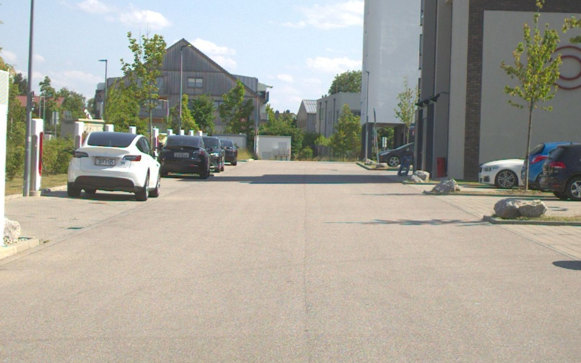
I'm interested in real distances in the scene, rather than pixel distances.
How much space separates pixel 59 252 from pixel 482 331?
377 inches

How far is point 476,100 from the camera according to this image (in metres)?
54.2

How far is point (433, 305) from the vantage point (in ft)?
46.0

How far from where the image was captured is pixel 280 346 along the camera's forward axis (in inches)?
452

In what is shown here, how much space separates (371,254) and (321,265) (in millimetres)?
1841

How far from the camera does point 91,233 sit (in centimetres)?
2526

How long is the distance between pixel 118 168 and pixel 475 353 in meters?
27.1

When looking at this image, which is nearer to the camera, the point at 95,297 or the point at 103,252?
the point at 95,297

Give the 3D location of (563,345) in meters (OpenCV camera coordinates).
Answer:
(1.98, 1.18, 11.55)

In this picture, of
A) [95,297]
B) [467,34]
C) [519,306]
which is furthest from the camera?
[467,34]

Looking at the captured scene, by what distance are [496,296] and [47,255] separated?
23.1ft

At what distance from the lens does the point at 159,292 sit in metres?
15.4

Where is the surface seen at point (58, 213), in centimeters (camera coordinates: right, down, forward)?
(-451, 62, 3083)

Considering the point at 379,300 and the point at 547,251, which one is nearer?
the point at 379,300

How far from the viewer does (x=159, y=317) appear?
43.4 feet

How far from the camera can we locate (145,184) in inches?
1488

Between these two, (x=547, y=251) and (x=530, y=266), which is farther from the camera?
(x=547, y=251)

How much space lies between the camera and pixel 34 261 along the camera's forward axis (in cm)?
1928

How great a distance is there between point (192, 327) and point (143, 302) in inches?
78.3

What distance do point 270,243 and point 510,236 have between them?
3797 mm

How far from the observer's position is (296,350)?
11251 millimetres

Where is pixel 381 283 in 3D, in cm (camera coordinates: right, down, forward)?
(93, 104, 1623)

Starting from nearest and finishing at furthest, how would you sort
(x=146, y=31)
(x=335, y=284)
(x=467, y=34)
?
1. (x=335, y=284)
2. (x=467, y=34)
3. (x=146, y=31)
